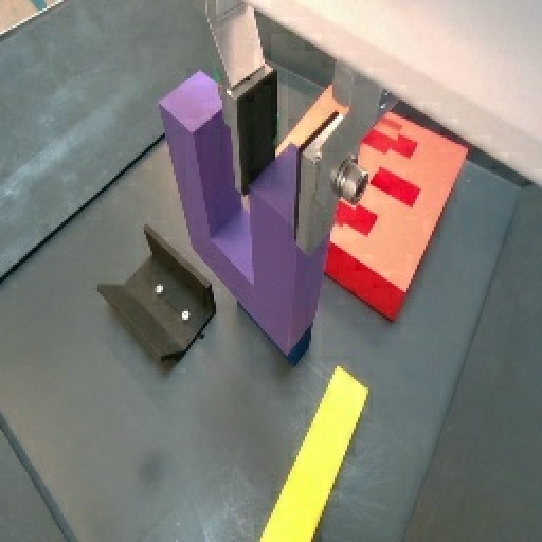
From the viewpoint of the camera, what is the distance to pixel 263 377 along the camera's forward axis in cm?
39.0

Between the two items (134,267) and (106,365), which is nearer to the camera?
(106,365)

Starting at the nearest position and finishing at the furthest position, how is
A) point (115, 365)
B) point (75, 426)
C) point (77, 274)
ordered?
point (75, 426), point (115, 365), point (77, 274)

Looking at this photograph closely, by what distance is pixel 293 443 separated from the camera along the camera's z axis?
0.356 m

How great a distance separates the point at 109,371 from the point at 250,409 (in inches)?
7.00

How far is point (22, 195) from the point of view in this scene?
47.9cm

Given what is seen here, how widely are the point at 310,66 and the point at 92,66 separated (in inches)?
15.43

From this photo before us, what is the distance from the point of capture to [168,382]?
39.1 centimetres

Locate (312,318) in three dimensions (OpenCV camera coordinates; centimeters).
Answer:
(3.1, 2.4, 22.0)

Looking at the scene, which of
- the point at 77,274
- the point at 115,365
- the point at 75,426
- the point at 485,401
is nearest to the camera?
the point at 485,401

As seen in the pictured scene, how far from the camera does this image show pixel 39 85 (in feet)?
1.614

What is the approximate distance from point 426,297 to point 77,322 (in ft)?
1.508

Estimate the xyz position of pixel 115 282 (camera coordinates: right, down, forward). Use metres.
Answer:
(-0.208, 0.012, 0.458)

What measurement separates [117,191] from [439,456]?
1.725 feet

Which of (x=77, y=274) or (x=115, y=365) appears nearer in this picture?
(x=115, y=365)

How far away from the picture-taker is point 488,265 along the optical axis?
449mm

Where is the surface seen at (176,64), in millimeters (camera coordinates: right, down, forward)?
(-165, -290, 615)

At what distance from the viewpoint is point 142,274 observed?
456mm

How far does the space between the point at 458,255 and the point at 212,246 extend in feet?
1.267

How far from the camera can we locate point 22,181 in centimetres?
48.0

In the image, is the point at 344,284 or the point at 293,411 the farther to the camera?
the point at 344,284

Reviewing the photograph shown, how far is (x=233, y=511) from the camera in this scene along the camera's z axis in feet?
1.079

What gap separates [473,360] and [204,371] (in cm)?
31.0
